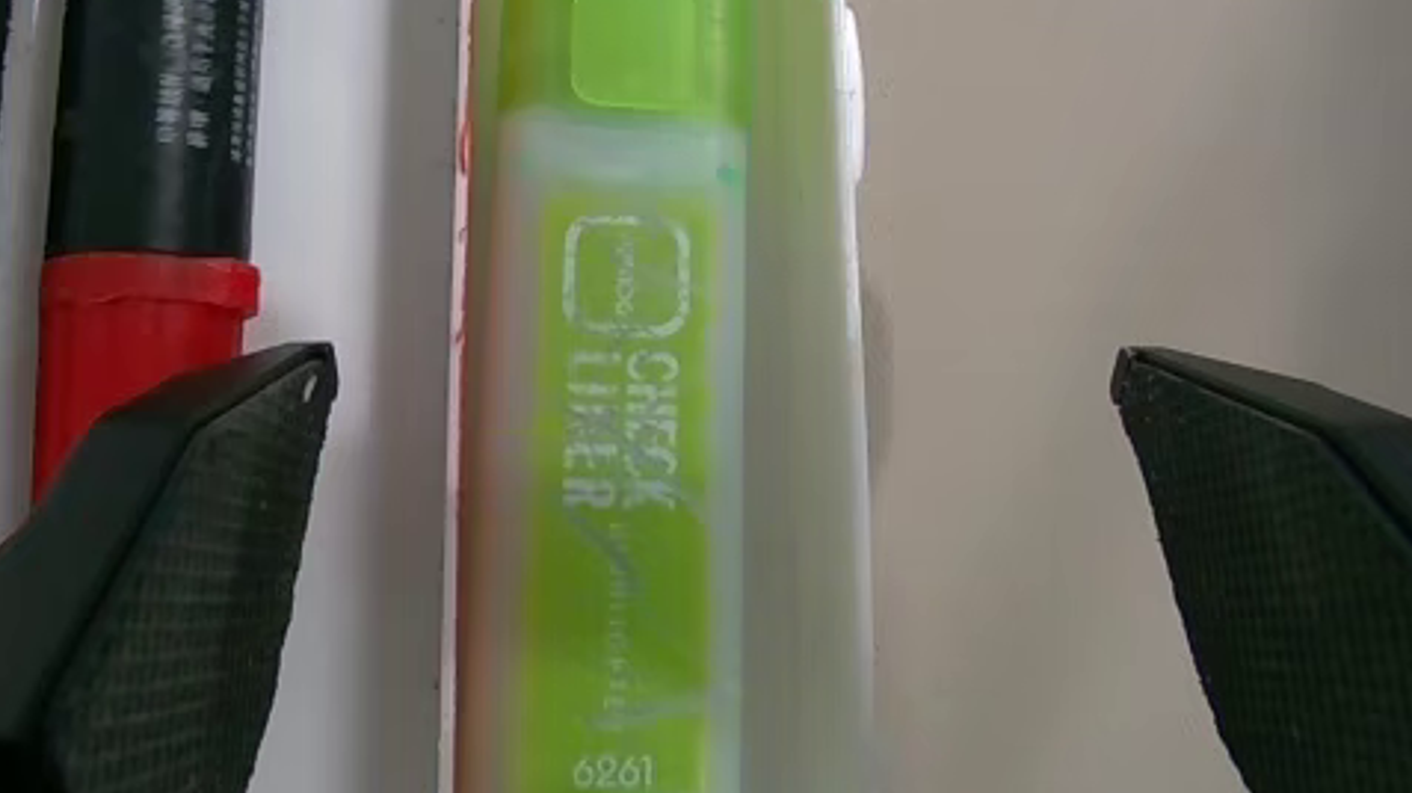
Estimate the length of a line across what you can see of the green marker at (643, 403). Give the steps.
True size ~ 2.6 cm
Edge pixels: (478, 401), (742, 405)
Apparent size = sqrt((742 - 478)**2 + (405 - 401)**2) = 264 px
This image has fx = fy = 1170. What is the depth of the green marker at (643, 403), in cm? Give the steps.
Distance = focal length * true size / apparent size = 1170 * 2.6 / 264 = 11.5 cm
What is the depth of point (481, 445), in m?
0.114
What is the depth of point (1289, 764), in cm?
7.6
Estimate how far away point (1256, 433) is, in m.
0.081
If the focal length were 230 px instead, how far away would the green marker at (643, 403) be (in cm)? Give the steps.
Distance = focal length * true size / apparent size = 230 * 2.6 / 264 = 2.3 cm
